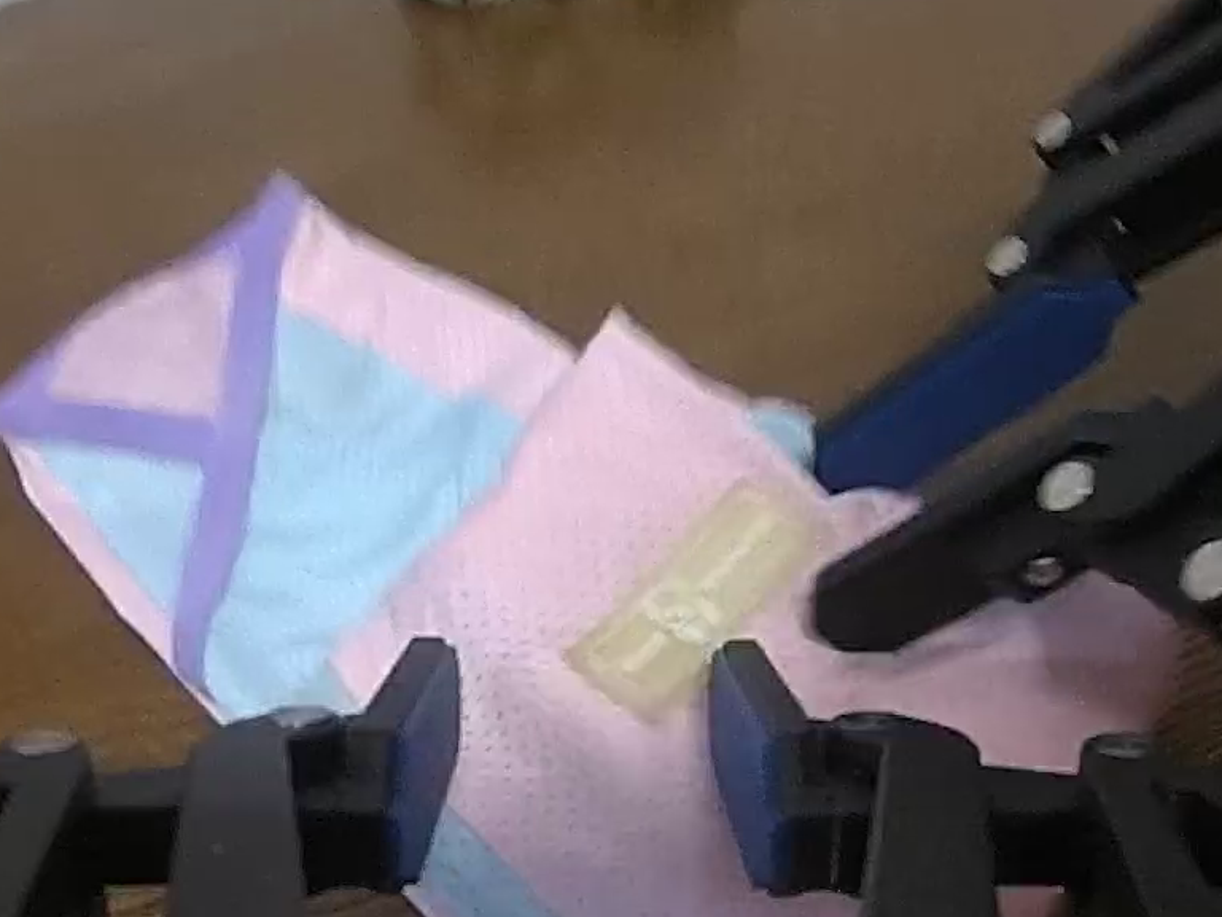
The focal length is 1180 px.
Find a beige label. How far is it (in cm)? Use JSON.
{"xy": [750, 548], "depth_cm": 18.2}
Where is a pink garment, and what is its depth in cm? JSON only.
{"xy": [600, 807], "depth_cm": 16.2}
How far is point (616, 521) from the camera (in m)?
0.192
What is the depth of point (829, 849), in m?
0.105
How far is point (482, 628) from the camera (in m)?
0.187
